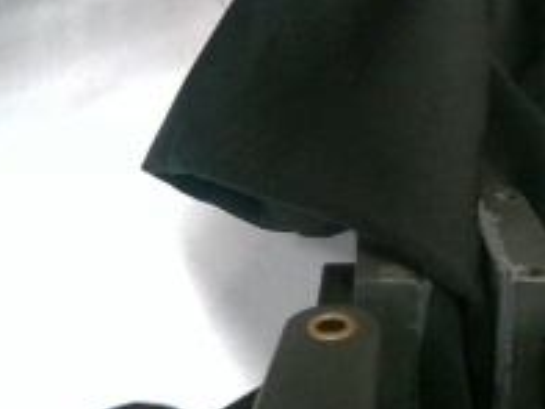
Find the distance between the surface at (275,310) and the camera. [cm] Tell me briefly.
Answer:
16.6 cm from the camera.
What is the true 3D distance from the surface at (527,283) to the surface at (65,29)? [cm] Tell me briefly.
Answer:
21.7 cm
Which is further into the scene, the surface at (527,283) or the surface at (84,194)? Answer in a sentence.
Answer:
I'd go with the surface at (84,194).
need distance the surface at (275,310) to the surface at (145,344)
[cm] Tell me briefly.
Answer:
About 3.6 cm.
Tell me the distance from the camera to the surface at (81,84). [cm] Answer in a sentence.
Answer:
Its depth is about 22.6 cm.
